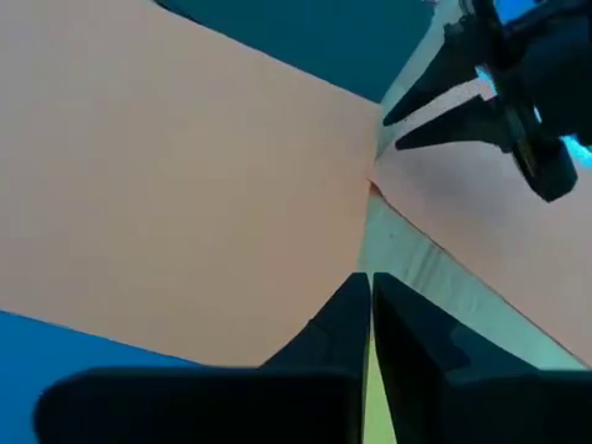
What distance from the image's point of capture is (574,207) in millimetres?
367

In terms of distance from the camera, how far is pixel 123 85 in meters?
0.263

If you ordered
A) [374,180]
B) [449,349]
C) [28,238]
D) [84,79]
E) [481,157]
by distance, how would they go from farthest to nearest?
[481,157]
[374,180]
[84,79]
[28,238]
[449,349]

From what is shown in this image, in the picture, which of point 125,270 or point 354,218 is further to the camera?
point 354,218

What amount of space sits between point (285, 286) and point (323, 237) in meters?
0.044

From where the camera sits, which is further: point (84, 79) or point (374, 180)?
point (374, 180)

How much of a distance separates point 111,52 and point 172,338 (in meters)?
0.191

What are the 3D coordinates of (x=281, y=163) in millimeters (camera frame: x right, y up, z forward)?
(-9, 40, 276)

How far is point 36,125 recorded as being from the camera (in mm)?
232

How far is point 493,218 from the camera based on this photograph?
0.322m

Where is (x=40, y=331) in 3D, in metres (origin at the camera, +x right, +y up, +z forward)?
(-0.115, -0.049, 0.188)

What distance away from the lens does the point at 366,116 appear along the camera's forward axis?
12.83 inches

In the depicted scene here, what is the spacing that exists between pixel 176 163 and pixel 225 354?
0.117 m

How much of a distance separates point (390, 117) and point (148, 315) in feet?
0.701

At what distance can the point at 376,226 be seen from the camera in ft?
0.913

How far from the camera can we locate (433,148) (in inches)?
13.24

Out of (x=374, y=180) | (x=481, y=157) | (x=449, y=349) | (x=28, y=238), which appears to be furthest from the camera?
(x=481, y=157)

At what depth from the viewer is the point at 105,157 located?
9.31 inches

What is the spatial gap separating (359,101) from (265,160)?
111mm

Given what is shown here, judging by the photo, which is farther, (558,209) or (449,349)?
(558,209)

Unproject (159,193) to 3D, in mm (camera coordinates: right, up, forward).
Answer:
(-78, 17, 238)

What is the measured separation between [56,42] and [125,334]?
19.0 cm

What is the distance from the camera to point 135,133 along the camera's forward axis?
249 millimetres
